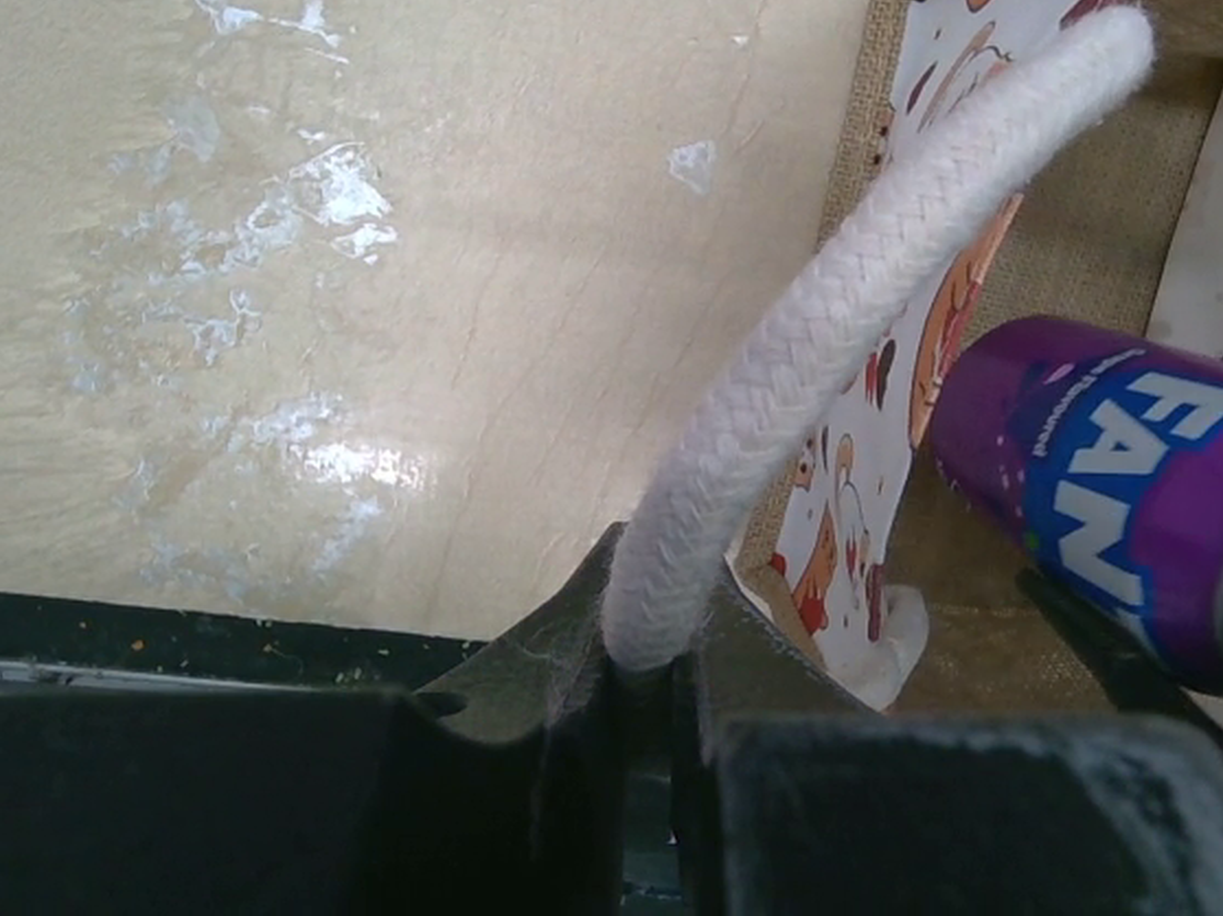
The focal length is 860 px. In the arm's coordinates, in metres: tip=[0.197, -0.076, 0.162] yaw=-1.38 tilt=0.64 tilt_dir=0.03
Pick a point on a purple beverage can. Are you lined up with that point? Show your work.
Purple beverage can: pixel (1210, 498)
Where the gripper would land, going straight down: (626, 384)
Error right in the picture ≈ 0.096 m
Error up in the picture ≈ 0.007 m (measured parallel to the ground, though from here the point appears below the landing spot)
Picture right, in the arm's axes = (cos(yaw), sin(yaw)) = (cos(-1.38), sin(-1.38)) = (0.190, -0.982)
Picture up, in the arm's axes = (-sin(yaw), cos(yaw)) = (0.982, 0.190)
Move = error right × picture right + error up × picture up = 0.096 × (0.190, -0.982) + 0.007 × (0.982, 0.190) = (0.025, -0.093) m
Target = tip + move = (0.197, -0.076) + (0.025, -0.093) = (0.222, -0.169) m
Length of the move = √(0.025² + (-0.093)²) = 0.096 m
Lined up (within 0.02 m)? 0.096 ≥ 0.02, so no
